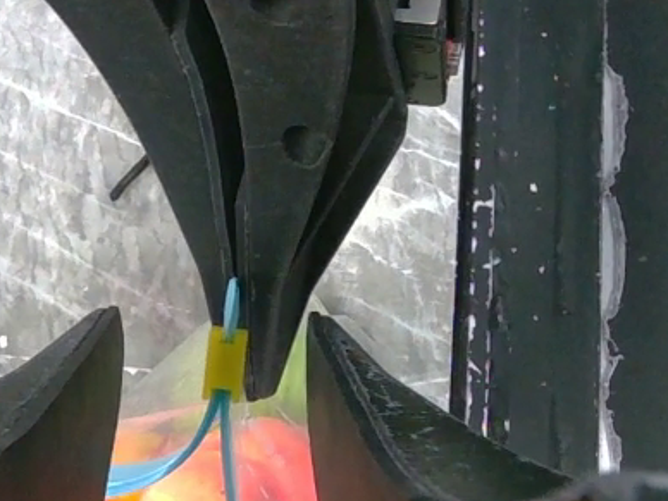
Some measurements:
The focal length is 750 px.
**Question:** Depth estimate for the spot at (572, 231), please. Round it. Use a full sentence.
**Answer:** In camera coordinates, the spot at (572, 231) has a depth of 38 centimetres.

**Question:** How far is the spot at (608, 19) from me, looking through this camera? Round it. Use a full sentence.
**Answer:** The camera is separated from the spot at (608, 19) by 39 centimetres.

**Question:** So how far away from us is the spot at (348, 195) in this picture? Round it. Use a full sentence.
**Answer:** The camera is separated from the spot at (348, 195) by 19 centimetres.

